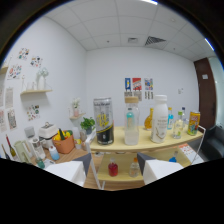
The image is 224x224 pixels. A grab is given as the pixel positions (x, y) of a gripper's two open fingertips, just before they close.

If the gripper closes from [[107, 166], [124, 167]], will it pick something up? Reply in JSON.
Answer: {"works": false, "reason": "slips"}

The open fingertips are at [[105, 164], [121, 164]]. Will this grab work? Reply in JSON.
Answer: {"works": true}

